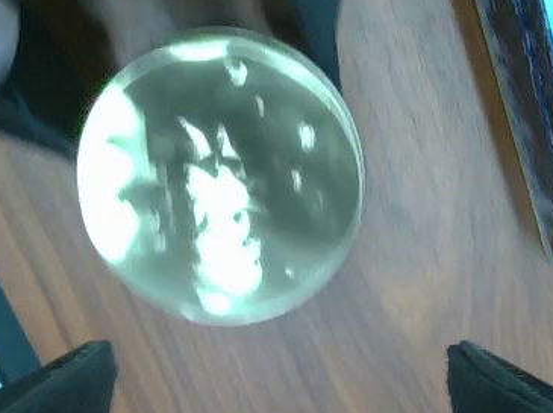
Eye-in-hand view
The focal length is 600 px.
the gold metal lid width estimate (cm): 8.2
